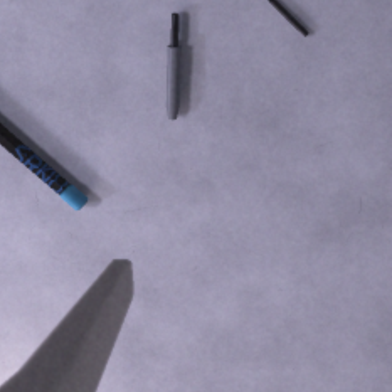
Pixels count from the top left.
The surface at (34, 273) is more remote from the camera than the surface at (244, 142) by 65 mm.
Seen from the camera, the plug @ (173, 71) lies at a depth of 355 mm.
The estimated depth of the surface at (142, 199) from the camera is 403 mm.
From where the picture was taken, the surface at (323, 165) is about 373 mm away.
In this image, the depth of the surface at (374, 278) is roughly 402 mm.
